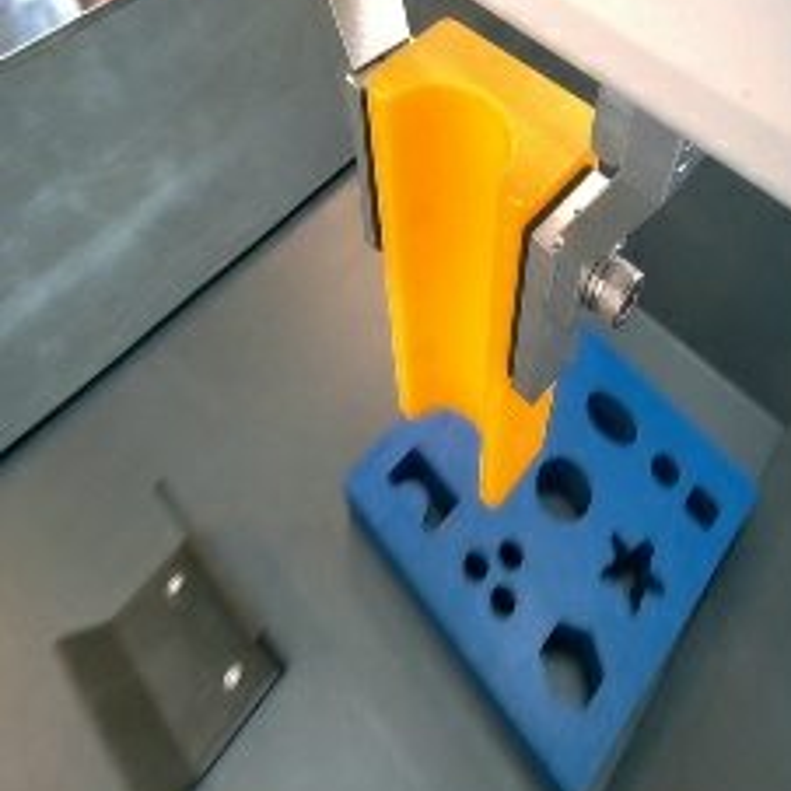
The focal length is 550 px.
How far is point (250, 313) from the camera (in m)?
0.55
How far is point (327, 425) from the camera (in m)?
0.50
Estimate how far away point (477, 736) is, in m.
0.39
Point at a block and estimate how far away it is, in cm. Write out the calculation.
Position in the image: (568, 600)
Edge pixels: (449, 640), (712, 448)
Apparent span = √((712 − 449)² + (640 − 448)²) = 326 px
Physical span ≈ 23.7 cm
Depth = focal length × physical span ÷ apparent span = 550 × 23.7 ÷ 326 = 40.0 cm
